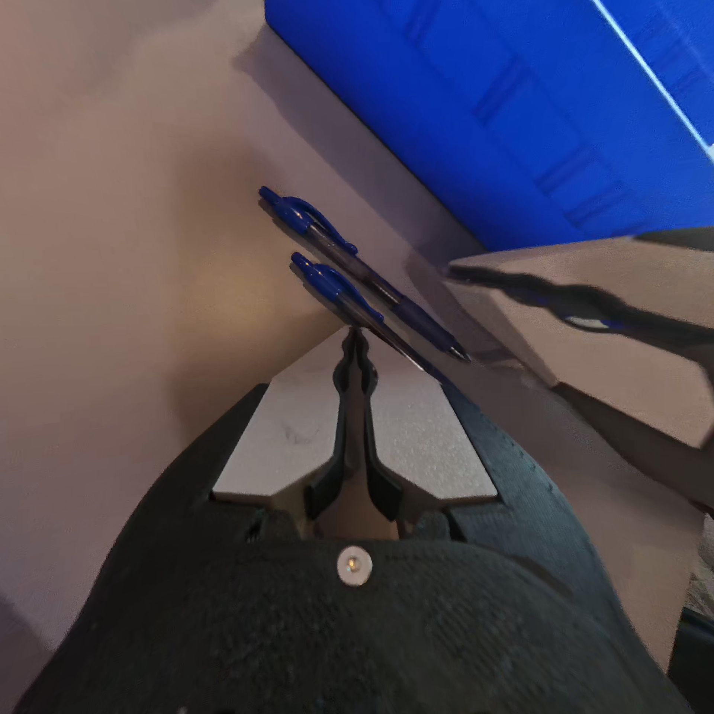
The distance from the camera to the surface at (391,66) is 6.1 inches.
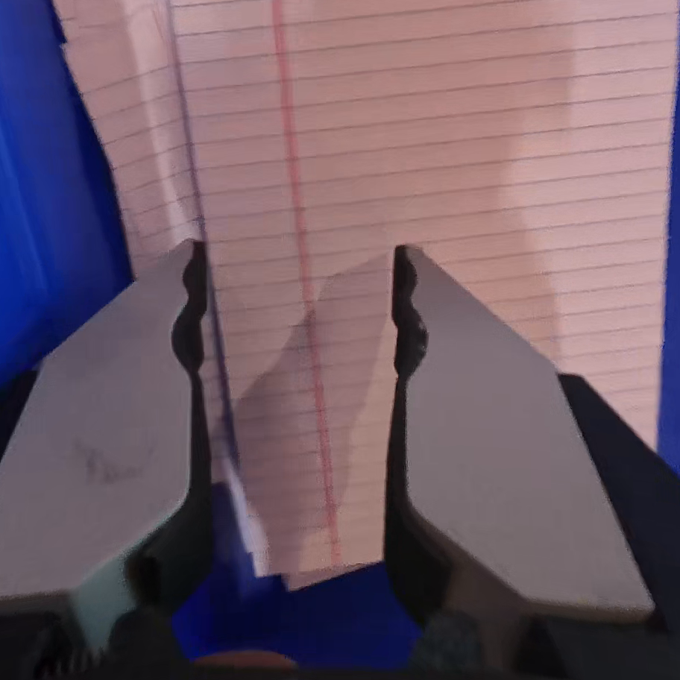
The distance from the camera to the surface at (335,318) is 6.8 inches.
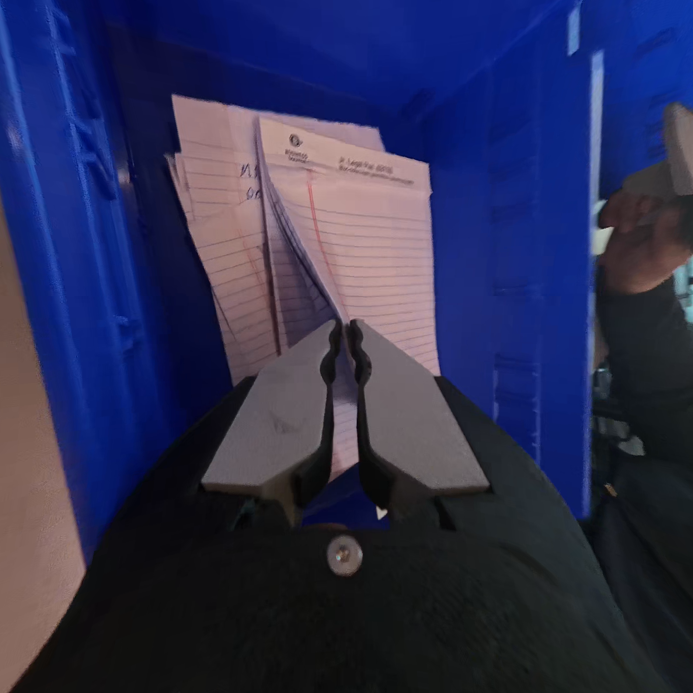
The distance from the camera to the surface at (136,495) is 2.4 inches.
